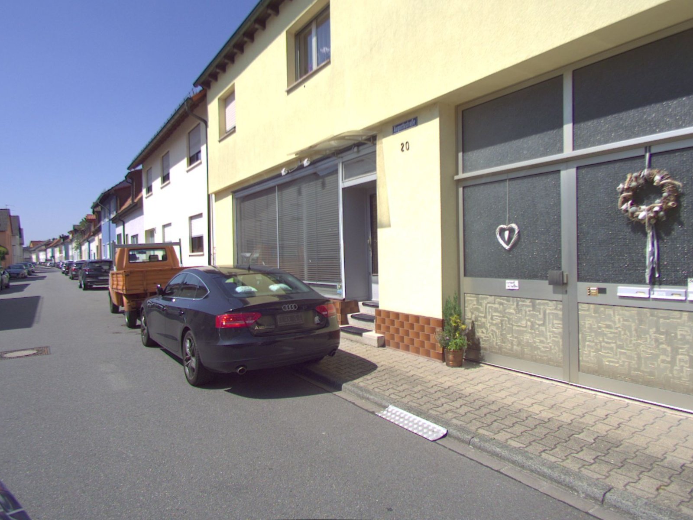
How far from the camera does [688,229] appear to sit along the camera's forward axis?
3.84 m

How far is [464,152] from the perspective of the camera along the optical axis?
5.73 m

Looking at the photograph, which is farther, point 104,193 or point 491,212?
point 104,193

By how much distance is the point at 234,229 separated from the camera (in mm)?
11803

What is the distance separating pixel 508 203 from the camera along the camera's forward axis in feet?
19.6

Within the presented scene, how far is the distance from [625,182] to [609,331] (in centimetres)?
138

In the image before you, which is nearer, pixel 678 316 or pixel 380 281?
pixel 678 316

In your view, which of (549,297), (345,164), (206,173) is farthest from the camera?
(206,173)

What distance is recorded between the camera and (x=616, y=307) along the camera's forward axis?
14.0 ft

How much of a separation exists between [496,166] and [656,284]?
251cm

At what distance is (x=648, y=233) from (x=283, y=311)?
359 cm

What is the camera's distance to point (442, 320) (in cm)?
564

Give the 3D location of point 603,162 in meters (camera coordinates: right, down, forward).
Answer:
(2.50, -0.93, 4.35)

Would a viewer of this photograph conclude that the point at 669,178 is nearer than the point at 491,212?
Yes

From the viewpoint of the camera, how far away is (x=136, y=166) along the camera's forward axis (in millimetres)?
21018

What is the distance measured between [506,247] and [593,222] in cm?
106

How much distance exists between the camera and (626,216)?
4.20 metres

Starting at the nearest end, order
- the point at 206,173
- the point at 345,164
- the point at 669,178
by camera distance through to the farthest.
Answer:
the point at 669,178, the point at 345,164, the point at 206,173

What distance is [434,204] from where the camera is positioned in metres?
5.72

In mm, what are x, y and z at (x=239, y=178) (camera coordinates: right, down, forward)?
(-2748, -2026, 10915)

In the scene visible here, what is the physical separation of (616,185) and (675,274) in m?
0.90

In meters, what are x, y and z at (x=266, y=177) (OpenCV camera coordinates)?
(-1.85, -1.86, 9.88)

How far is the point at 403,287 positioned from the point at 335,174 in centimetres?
268
